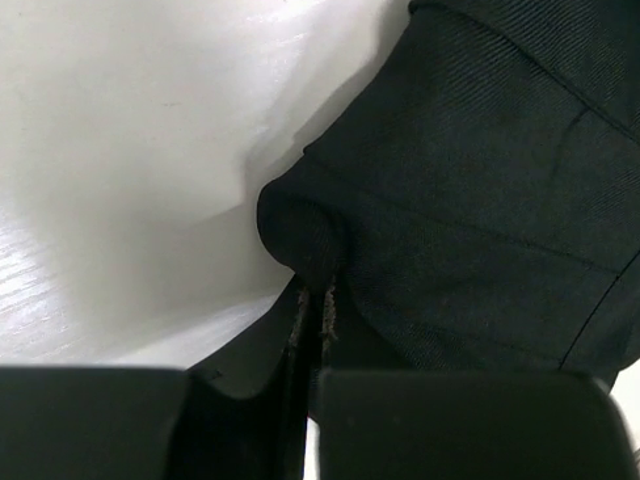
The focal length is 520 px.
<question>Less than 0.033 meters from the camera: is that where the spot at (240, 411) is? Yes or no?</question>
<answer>No.</answer>
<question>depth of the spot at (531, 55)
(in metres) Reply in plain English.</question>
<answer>Its depth is about 0.133 meters.</answer>
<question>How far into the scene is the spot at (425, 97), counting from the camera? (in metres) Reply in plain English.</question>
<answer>0.129 meters or so.</answer>
